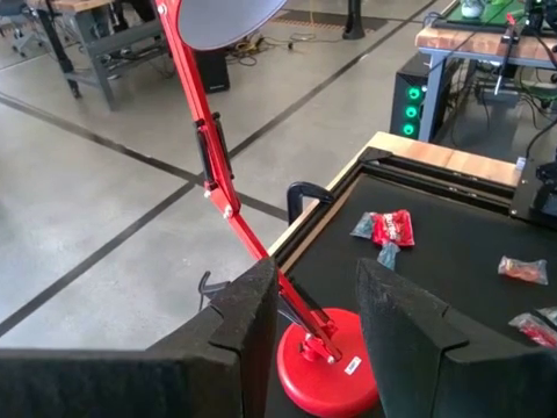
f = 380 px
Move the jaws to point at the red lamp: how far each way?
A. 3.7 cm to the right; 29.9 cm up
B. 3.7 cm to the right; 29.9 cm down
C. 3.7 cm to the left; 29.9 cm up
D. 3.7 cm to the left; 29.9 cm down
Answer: B
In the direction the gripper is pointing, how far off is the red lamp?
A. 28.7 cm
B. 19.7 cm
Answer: A
